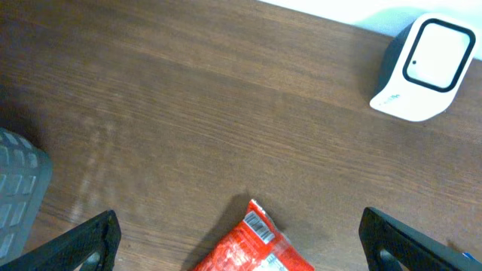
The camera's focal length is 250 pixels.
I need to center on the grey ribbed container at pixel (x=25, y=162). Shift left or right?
left
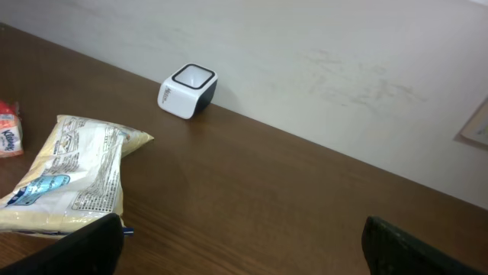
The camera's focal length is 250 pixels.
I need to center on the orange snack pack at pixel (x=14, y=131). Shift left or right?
left
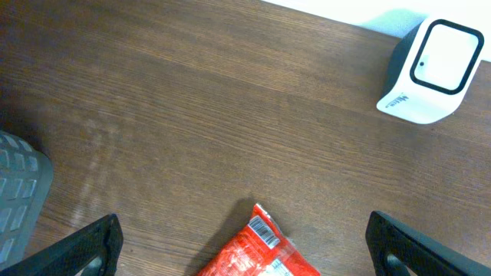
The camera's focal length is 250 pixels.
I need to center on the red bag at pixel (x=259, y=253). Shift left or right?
right
